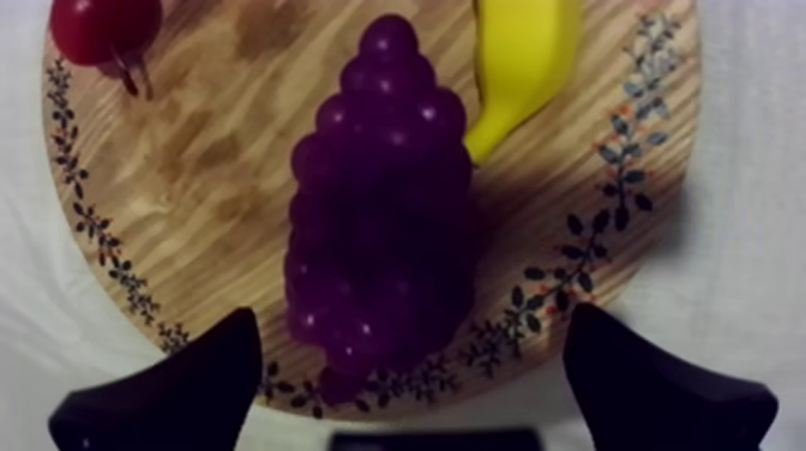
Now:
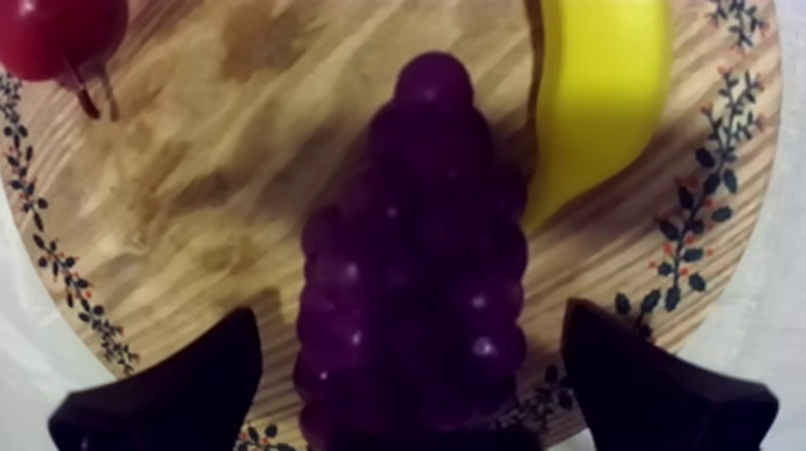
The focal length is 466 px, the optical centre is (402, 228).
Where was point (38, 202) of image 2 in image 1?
[80, 173]
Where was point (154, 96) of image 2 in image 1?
[182, 77]
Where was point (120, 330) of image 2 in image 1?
[145, 282]
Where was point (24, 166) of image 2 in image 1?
[69, 143]
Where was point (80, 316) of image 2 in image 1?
[110, 273]
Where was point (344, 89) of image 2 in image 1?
[331, 60]
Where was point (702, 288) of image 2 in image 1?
[649, 208]
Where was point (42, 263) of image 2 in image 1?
[80, 228]
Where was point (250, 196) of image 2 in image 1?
[257, 151]
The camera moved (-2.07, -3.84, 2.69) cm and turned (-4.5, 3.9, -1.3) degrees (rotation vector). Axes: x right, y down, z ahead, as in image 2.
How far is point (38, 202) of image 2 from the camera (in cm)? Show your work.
Match in image 1: (80, 173)
Lens distortion: too large to triangulate
Depth by eye ≈ 16.8 cm
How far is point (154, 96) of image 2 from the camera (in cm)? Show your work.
Match in image 1: (182, 77)
Lens distortion: too large to triangulate
Depth by eye ≈ 15.3 cm
